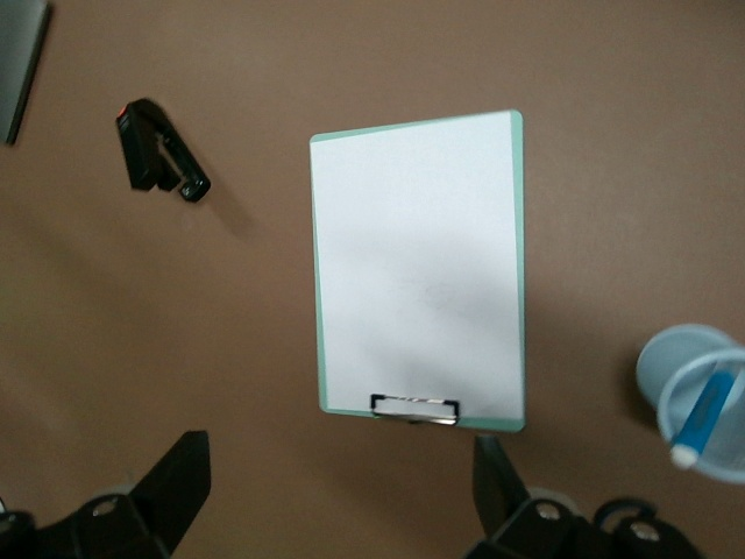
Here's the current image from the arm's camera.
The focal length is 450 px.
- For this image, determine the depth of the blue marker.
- 0.303 metres
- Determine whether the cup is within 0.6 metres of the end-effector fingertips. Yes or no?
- Yes
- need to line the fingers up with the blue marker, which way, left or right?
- Right
